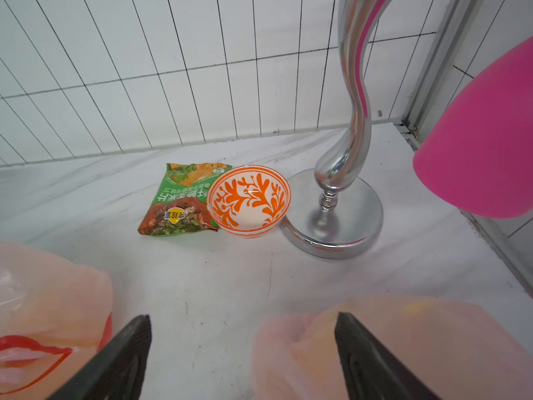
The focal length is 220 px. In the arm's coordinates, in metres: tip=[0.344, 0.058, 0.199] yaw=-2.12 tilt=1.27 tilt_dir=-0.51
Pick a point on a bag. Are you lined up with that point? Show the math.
Bag: at (27, 349)
Spot straight below the gripper: (267, 396)
Error right in the image ≈ -0.188 m
Error up in the image ≈ 0.018 m
Image right, in the arm's axes = (cos(yaw), sin(yaw)) = (cos(-2.12), sin(-2.12)) = (-0.522, -0.853)
Image up, in the arm's axes = (-sin(yaw), cos(yaw)) = (0.853, -0.522)
Move = error right · image right + error up · image up = -0.188 · (-0.522, -0.853) + 0.018 · (0.853, -0.522) = (0.113, 0.151) m
Target = tip + move = (0.344, 0.058) + (0.113, 0.151) = (0.457, 0.209) m
Length of the move = √(0.113² + 0.151²) = 0.189 m
Lined up (within 0.02 m)? 0.189 ≥ 0.02, so no
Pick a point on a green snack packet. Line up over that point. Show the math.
Green snack packet: at (178, 214)
Spot straight below the gripper: (267, 396)
Error right in the image ≈ -0.118 m
Error up in the image ≈ 0.198 m
Image right, in the arm's axes = (cos(yaw), sin(yaw)) = (cos(-2.12), sin(-2.12)) = (-0.522, -0.853)
Image up, in the arm's axes = (-sin(yaw), cos(yaw)) = (0.853, -0.522)
Move = error right · image right + error up · image up = -0.118 · (-0.522, -0.853) + 0.198 · (0.853, -0.522) = (0.230, -0.003) m
Target = tip + move = (0.344, 0.058) + (0.230, -0.003) = (0.574, 0.055) m
Length of the move = √(0.230² + (-0.003)²) = 0.230 m
Lined up to begin with (within 0.02 m)? 0.230 ≥ 0.02, so no
